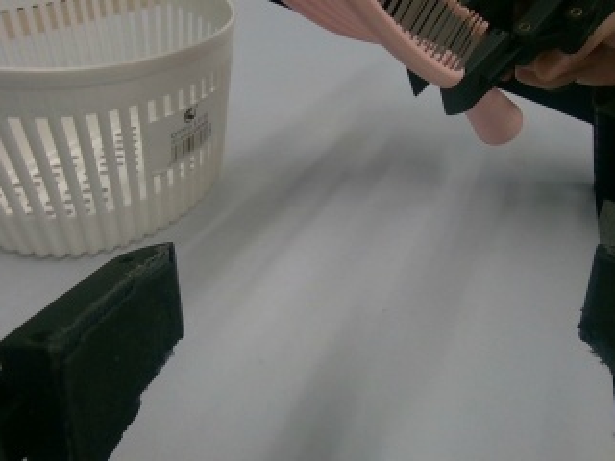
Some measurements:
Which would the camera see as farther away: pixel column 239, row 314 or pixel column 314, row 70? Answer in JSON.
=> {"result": "pixel column 314, row 70"}
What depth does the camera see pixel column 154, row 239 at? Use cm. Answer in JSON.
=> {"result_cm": 23.7}
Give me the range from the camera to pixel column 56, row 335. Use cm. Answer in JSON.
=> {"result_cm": 5.8}
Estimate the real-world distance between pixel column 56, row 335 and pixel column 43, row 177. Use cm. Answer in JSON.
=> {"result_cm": 14.3}
